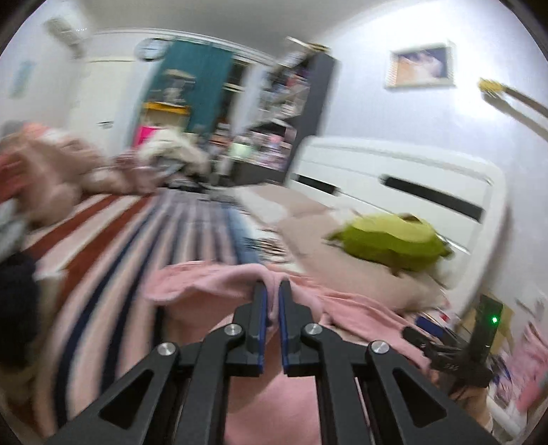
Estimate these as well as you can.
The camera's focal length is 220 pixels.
point (262, 106) depth (from camera)	2.56 m
point (301, 109) depth (from camera)	1.62 m
point (260, 132) depth (from camera)	2.57 m
point (104, 188) depth (from camera)	0.80 m
point (185, 91) depth (from camera)	2.36 m
point (215, 88) depth (from camera)	2.55 m
